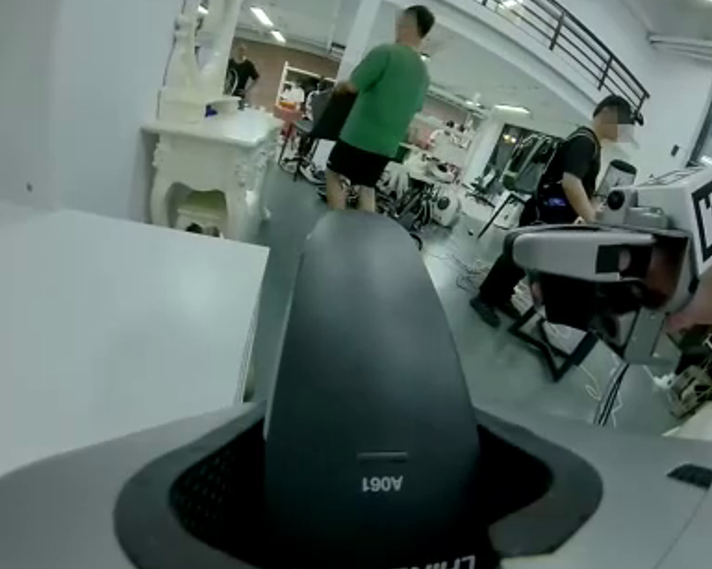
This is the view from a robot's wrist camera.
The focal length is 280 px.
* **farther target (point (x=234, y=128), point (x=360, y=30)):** point (x=360, y=30)
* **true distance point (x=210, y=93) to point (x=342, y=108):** 0.8 metres
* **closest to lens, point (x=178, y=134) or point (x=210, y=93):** point (x=178, y=134)
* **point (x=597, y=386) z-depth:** 1.5 metres
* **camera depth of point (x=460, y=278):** 2.2 metres
